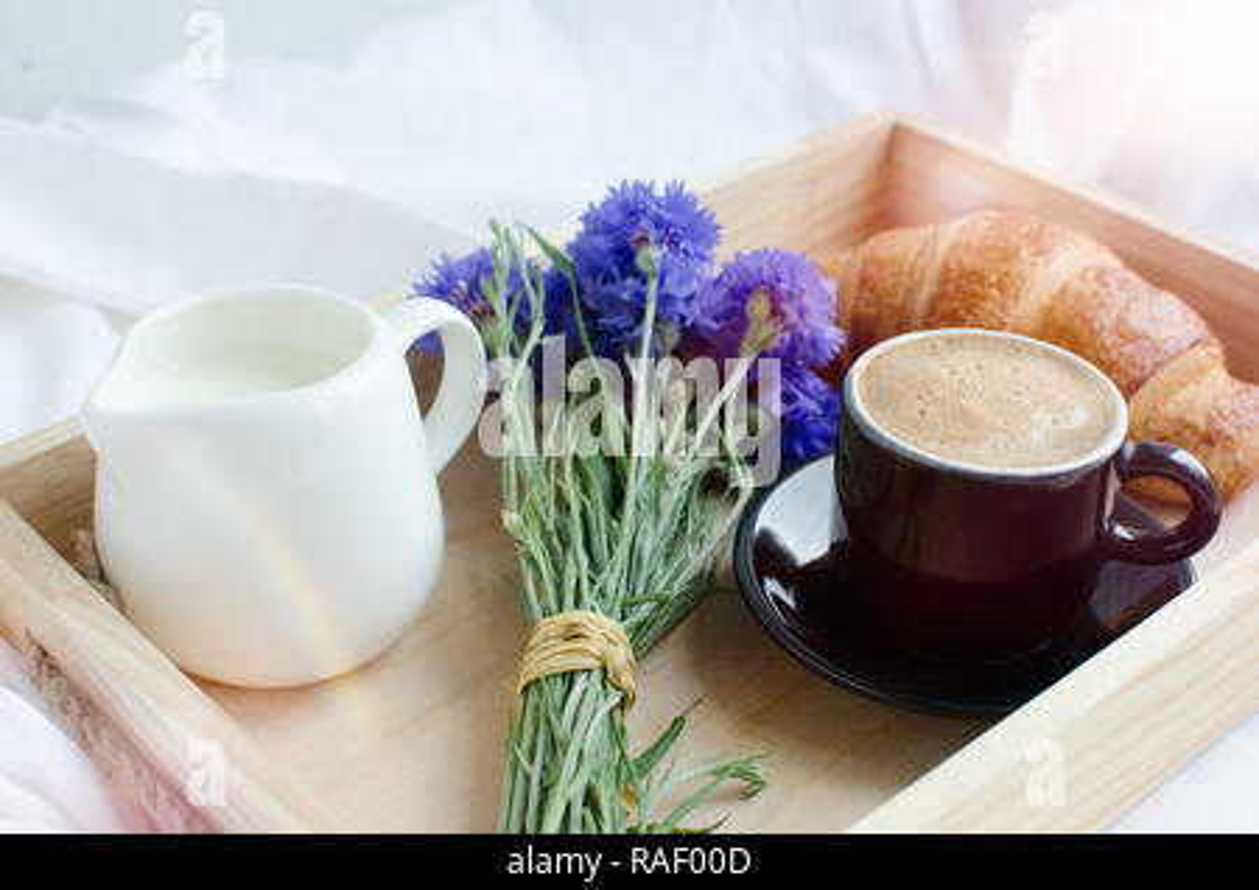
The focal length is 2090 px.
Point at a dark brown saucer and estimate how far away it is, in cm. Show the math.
Position in the image: (857, 642)
Edges: (740, 580), (1126, 631)
Apparent size = √((1126 − 740)² + (631 − 580)²) = 389 px
Real size ≈ 10.2 cm
Depth = focal length × real size ÷ apparent size = 2090 × 10.2 ÷ 389 = 54.8 cm
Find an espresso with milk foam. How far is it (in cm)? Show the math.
Position in the image: (986, 401)
Edges: (857, 382), (1114, 418)
Apparent size = √((1114 − 857)² + (418 − 382)²) = 260 px
Real size ≈ 6.6 cm
Depth = focal length × real size ÷ apparent size = 2090 × 6.6 ÷ 260 = 53.1 cm
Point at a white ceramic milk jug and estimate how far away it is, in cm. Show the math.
Position in the image: (275, 477)
Edges: (188, 670), (353, 300)
Apparent size = √((353 − 188)² + (670 − 300)²) = 405 px
Real size ≈ 10.0 cm
Depth = focal length × real size ÷ apparent size = 2090 × 10.0 ÷ 405 = 51.6 cm
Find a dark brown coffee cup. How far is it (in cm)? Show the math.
Position in the image: (997, 530)
Edges: (849, 535), (1218, 519)
Apparent size = √((1218 − 849)² + (535 − 519)²) = 369 px
Real size ≈ 9.2 cm
Depth = focal length × real size ÷ apparent size = 2090 × 9.2 ÷ 369 = 52.1 cm
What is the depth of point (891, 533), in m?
0.53
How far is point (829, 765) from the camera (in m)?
0.52
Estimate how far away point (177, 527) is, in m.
0.50
